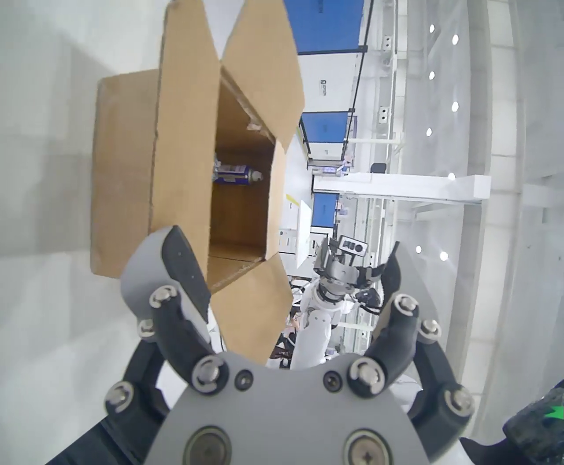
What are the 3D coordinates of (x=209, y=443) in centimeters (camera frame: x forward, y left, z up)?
(4.6, 1.9, -4.9)

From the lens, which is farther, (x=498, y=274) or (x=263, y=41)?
(x=498, y=274)

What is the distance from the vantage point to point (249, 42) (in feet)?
0.708

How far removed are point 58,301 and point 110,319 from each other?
0.077 m

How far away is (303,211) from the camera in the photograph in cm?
193.4

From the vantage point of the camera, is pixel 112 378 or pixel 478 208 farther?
pixel 478 208

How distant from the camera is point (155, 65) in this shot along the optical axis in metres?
0.302

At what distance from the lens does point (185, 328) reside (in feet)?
0.235

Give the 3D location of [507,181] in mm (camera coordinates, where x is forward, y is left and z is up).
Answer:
(3545, -3978, 920)

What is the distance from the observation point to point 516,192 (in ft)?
11.532

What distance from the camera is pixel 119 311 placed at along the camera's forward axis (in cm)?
29.3

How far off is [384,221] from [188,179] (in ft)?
23.971

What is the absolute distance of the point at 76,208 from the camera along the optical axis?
224mm

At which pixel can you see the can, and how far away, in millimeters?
(234,173), 444 millimeters

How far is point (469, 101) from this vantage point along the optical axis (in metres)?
4.159

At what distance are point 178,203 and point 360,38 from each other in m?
3.188

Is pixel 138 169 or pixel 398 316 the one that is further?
pixel 138 169

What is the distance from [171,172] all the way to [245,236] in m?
0.362
